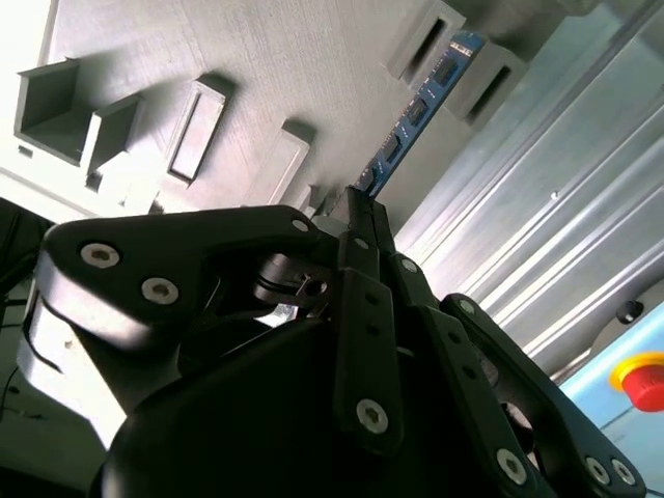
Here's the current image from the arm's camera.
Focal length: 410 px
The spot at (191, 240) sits 8.9 centimeters from the camera.
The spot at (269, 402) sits 6.8 centimeters from the camera.
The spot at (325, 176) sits 23.3 centimeters from the camera.
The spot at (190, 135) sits 21.3 centimeters from the camera.
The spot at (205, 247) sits 8.9 centimeters from the camera.
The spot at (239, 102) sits 21.2 centimeters from the camera.
